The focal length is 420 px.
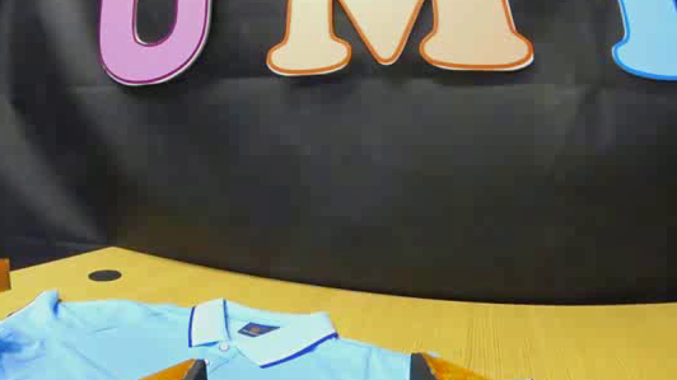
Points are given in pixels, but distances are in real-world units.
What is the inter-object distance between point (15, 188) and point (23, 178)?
0.134 ft

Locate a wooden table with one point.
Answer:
[642,366]

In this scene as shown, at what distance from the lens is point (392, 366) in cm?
36.0

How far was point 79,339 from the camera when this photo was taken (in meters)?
0.342

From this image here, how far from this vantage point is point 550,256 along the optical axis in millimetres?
510

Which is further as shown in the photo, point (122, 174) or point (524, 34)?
point (122, 174)

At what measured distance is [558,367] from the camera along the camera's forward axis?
333 mm

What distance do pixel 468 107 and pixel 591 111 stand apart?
180 millimetres

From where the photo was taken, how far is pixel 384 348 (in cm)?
39.5

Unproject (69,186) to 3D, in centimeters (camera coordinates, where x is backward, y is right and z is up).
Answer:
(-66.1, -51.5, 0.7)

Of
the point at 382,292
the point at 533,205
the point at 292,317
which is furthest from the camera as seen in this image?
the point at 382,292

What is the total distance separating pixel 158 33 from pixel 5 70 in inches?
18.15

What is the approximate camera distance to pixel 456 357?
374 millimetres

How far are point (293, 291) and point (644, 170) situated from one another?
54.1 cm

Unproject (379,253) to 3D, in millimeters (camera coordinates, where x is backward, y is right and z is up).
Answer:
(-567, 59, -102)

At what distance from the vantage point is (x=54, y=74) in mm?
629

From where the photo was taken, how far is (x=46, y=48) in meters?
0.626

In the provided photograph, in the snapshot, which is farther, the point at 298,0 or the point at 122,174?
the point at 122,174
